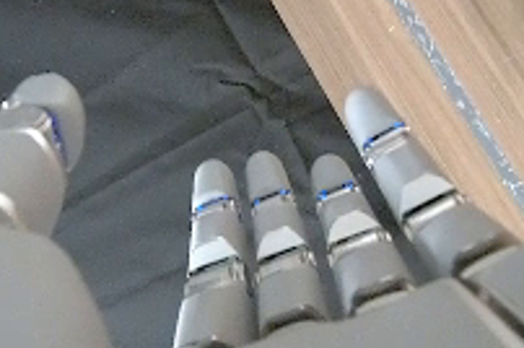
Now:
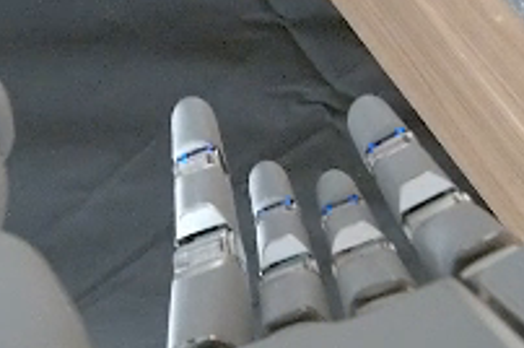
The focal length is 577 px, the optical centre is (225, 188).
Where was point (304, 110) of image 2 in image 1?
[227, 90]
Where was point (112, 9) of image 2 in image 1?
out of view
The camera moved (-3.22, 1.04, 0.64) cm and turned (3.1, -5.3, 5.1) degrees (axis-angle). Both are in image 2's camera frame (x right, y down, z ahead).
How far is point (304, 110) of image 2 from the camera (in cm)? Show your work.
In image 1: (227, 90)
Lens distortion: small, but non-square pixels can throw off triangulation
Depth ~ 59.6 cm
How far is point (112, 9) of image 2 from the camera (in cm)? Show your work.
In image 1: out of view, so can't triangulate
Depth ~ 66.0 cm
